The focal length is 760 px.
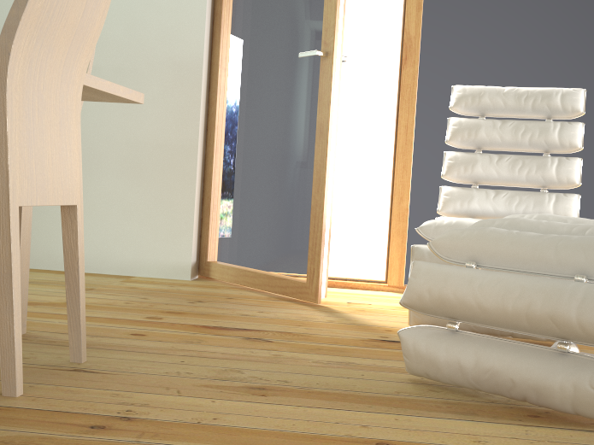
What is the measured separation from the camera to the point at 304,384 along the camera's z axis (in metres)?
1.80

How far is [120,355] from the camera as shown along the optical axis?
6.57ft

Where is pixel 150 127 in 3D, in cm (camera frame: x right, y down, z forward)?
(-69, -45, 365)

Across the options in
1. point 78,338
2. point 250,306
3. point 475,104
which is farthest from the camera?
point 475,104

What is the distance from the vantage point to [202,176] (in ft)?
12.3

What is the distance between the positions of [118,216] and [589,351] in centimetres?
225

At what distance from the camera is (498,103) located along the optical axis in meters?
3.18

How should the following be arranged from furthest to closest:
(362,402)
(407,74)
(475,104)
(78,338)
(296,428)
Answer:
1. (407,74)
2. (475,104)
3. (78,338)
4. (362,402)
5. (296,428)

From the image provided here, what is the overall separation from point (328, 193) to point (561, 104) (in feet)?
3.44

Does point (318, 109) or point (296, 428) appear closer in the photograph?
point (296, 428)

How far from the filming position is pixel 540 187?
307 centimetres

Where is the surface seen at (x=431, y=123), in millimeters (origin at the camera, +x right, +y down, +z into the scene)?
(645, -477, 3607)

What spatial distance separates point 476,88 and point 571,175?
0.56 m

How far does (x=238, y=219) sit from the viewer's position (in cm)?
351

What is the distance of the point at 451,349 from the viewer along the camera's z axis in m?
1.76

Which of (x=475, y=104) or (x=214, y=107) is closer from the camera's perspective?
(x=475, y=104)

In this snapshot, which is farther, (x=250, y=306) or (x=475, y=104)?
(x=475, y=104)

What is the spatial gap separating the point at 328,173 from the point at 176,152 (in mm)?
951

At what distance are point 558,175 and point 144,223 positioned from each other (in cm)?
191

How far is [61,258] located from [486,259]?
2484 millimetres

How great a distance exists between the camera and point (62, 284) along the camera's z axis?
3.26 m

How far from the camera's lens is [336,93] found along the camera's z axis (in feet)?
9.90

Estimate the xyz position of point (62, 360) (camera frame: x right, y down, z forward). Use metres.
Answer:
(-0.58, 0.34, 1.92)
